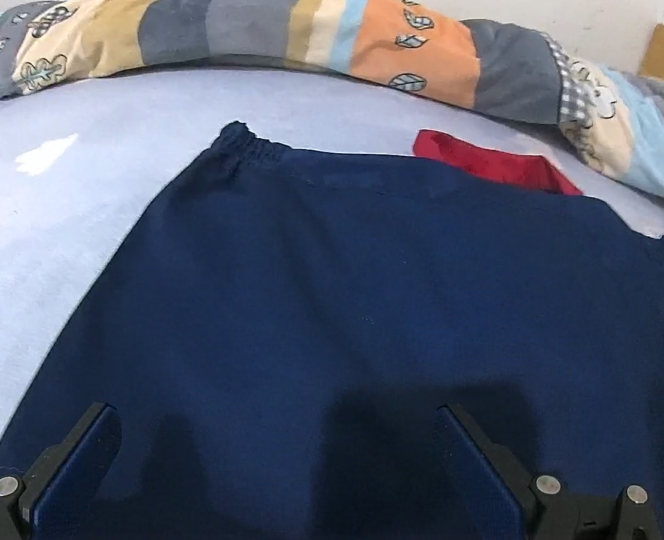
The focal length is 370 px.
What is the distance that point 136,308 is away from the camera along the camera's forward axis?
154mm

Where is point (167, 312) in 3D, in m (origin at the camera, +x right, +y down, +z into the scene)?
(-0.076, 0.019, 0.158)

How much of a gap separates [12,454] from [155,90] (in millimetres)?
459

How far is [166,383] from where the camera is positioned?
0.137 metres

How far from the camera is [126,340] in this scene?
5.59 inches

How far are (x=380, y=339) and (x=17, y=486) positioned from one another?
15.0cm

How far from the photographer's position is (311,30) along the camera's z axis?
409 mm

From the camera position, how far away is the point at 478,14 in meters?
0.768

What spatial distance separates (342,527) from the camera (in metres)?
0.109

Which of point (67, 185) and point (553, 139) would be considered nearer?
point (67, 185)

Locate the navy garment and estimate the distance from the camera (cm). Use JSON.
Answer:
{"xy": [389, 352], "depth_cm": 16.2}

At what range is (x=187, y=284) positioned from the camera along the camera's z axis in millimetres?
169

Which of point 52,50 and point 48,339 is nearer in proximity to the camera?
point 48,339

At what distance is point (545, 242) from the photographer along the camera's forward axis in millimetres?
236

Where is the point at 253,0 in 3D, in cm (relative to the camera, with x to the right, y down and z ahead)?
(-8.9, -37.2, 39.6)

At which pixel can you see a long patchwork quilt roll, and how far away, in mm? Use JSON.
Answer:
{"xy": [256, 36], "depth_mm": 412}

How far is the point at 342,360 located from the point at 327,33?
432 millimetres

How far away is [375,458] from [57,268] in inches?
8.27

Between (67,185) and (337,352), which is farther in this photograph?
(67,185)
